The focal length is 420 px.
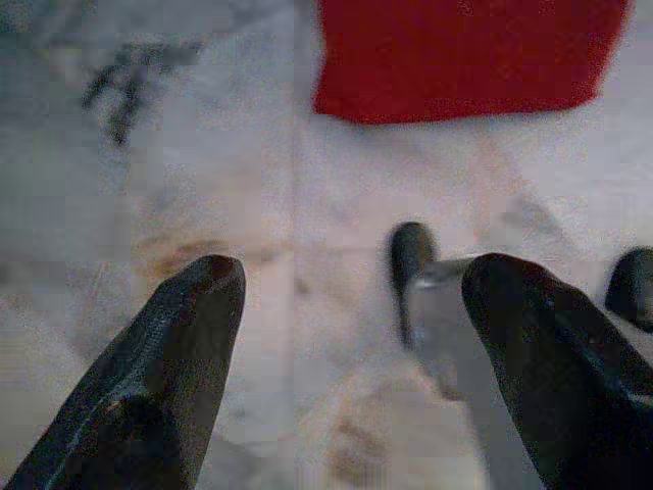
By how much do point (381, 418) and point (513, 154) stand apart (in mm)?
439

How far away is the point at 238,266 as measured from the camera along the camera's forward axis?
10.0 centimetres

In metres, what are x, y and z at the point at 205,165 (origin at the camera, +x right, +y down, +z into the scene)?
(-0.187, -0.113, 0.627)

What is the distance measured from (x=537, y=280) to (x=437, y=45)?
460 millimetres

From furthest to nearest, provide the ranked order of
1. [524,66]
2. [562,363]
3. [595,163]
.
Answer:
[595,163], [524,66], [562,363]

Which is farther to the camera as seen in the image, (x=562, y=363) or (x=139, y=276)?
(x=139, y=276)

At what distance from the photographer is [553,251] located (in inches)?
23.60

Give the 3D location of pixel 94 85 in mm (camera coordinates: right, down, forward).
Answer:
(-368, -243, 649)

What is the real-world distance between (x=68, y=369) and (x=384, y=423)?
20.65 inches

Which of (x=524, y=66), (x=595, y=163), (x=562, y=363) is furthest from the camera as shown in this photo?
(x=595, y=163)

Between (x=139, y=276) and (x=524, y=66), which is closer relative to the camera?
(x=524, y=66)

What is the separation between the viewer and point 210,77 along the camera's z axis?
0.618m

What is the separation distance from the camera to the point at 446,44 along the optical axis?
46.8 cm

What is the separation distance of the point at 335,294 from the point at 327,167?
0.189 m

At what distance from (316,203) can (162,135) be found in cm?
25.9

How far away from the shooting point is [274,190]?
62.0 cm

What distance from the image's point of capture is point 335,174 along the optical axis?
2.000 feet

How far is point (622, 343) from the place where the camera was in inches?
2.51

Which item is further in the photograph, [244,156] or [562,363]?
[244,156]

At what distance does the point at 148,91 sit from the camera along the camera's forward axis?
630 millimetres

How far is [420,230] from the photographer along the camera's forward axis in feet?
1.972

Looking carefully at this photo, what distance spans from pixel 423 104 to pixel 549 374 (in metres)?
0.525

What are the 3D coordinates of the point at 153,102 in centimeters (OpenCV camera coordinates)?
(-26.7, -21.0, 63.0)
